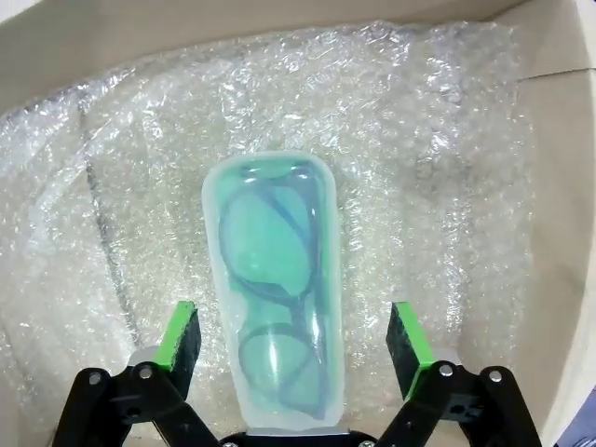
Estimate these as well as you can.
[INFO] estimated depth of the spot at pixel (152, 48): 130 mm
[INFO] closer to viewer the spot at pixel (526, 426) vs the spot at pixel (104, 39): the spot at pixel (526, 426)
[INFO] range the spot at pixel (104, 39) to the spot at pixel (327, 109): 111 mm
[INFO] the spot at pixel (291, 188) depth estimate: 152 mm
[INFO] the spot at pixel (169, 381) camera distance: 90 mm
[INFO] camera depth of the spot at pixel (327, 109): 163 mm
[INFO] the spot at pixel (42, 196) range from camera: 159 mm
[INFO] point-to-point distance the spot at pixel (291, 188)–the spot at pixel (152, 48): 94 mm
